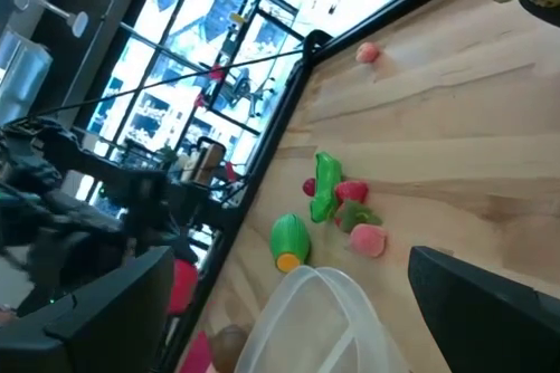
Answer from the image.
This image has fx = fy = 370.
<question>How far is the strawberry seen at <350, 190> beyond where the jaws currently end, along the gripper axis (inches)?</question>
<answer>10.2 in</answer>
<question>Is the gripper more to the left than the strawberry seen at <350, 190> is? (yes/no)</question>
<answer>Yes</answer>
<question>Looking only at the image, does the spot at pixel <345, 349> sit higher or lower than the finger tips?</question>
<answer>Lower</answer>
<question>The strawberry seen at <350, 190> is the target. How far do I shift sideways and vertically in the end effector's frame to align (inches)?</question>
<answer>2.9 in to the right, 2.7 in down</answer>
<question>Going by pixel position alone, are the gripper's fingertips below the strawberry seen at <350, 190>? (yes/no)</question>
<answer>Yes</answer>
